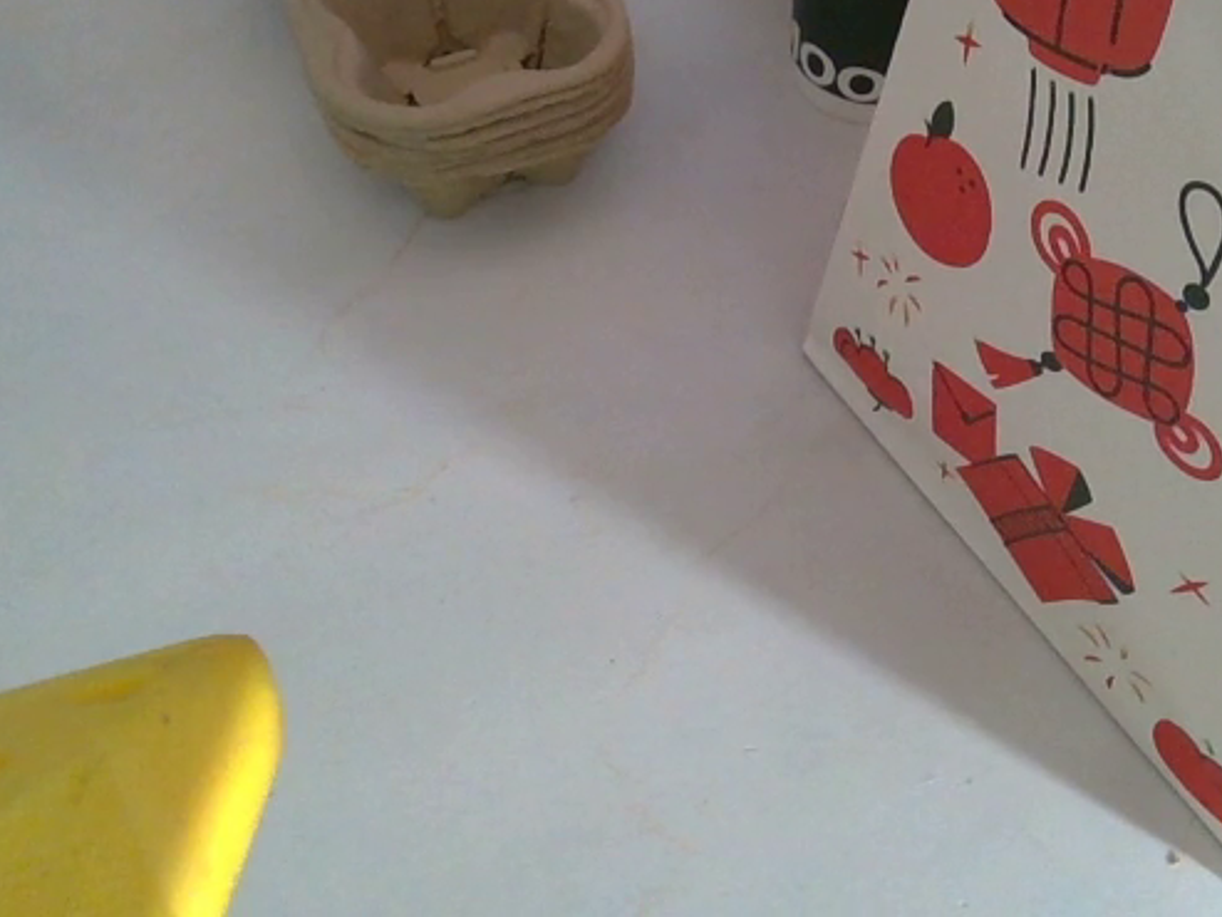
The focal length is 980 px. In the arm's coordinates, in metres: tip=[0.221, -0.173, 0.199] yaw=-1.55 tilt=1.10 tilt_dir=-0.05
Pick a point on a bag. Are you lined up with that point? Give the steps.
Bag: pixel (1176, 308)
Going straight down, the gripper lands at: (665, 912)
Error right in the image ≈ 0.087 m
Error up in the image ≈ 0.086 m
Image right, in the arm's axes = (cos(yaw), sin(yaw)) = (cos(-1.55), sin(-1.55)) = (0.021, -1.000)
Image up, in the arm's axes = (-sin(yaw), cos(yaw)) = (1.000, 0.021)
Move = error right × image right + error up × image up = 0.087 × (0.021, -1.000) + 0.086 × (1.000, 0.021) = (0.088, -0.085) m
Target = tip + move = (0.221, -0.173) + (0.088, -0.085) = (0.309, -0.258) m
Length of the move = √(0.088² + (-0.085)²) = 0.122 m
Lined up (within 0.02 m)? 0.122 ≥ 0.02, so no
